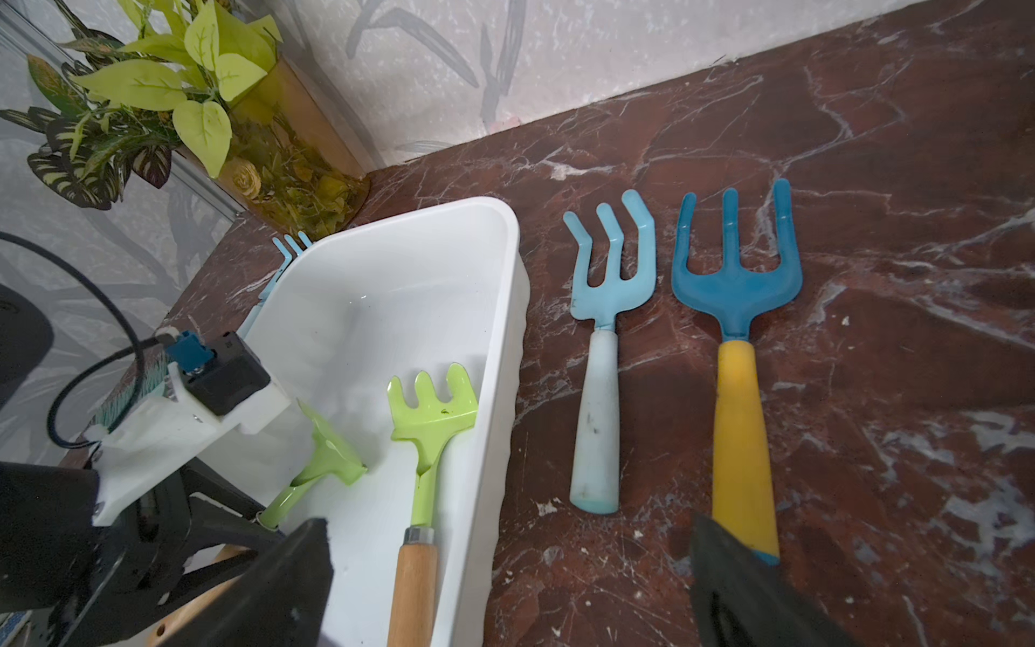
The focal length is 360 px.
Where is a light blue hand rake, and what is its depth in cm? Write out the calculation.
Pixel: (620, 295)
Edge pixels: (609, 205), (616, 511)
Span in pixels = sqrt((616 - 609)**2 + (511 - 205)**2) = 306 px
True span ~ 20.2 cm
Distance = focal length * true span / span in pixels = 360 * 20.2 / 306 = 23.8 cm
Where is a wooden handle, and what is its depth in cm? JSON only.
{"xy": [411, 623], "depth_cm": 19.2}
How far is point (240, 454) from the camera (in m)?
0.293
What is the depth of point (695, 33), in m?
0.369
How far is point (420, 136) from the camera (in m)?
0.534
